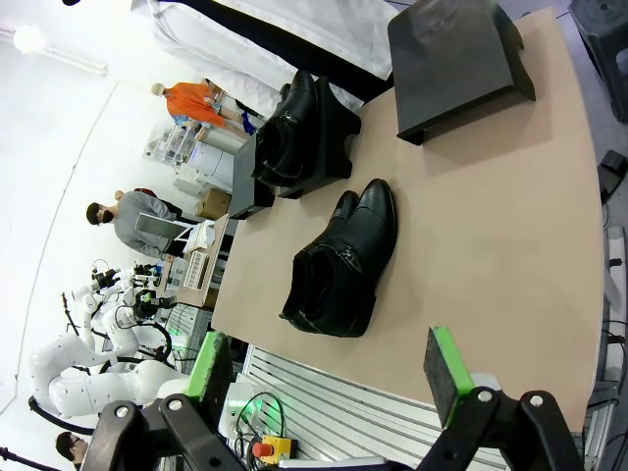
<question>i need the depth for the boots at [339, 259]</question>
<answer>About 53.1cm.</answer>
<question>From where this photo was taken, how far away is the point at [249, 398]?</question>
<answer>About 103.9cm.</answer>
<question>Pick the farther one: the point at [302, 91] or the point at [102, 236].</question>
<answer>The point at [102, 236].</answer>
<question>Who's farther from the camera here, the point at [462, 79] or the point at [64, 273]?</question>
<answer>The point at [64, 273].</answer>
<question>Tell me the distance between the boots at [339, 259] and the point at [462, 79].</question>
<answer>About 31.9cm.</answer>
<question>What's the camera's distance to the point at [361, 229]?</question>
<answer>About 55.9cm.</answer>
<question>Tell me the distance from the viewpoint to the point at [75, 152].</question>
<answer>About 431.3cm.</answer>
